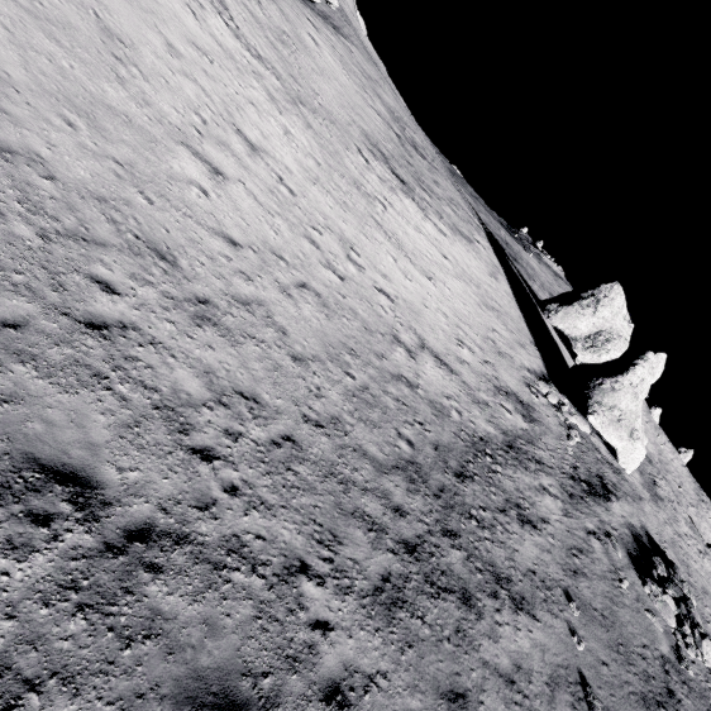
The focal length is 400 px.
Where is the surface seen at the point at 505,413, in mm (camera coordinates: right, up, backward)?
(7221, -2799, -19619)

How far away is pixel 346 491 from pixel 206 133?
12.5m

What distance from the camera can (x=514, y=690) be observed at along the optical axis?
10342mm

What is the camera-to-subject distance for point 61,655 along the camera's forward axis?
500 centimetres

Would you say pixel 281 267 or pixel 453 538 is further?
pixel 281 267

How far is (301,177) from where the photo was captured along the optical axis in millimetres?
17277

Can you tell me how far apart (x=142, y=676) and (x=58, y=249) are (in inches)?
302

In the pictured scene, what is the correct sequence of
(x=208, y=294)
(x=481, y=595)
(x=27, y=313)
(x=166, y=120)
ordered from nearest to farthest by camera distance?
(x=27, y=313)
(x=208, y=294)
(x=481, y=595)
(x=166, y=120)

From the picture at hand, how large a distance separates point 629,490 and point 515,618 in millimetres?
17473

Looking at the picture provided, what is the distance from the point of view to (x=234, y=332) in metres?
10.6

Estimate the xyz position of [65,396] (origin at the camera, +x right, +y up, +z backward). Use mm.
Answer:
(-4933, -703, -6758)

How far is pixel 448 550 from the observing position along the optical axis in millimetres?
11799

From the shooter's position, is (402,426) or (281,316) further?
(402,426)

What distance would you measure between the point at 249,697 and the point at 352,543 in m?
3.80

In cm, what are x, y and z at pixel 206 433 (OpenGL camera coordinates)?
(-316, -166, -849)

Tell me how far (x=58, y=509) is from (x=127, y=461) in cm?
126

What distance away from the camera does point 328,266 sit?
15.7 m

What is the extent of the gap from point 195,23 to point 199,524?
60.4ft

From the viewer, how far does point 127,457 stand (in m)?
7.01

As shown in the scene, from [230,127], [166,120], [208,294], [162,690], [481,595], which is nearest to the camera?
[162,690]

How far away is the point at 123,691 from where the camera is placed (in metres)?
5.22

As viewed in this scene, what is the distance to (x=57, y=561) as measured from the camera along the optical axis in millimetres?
5521
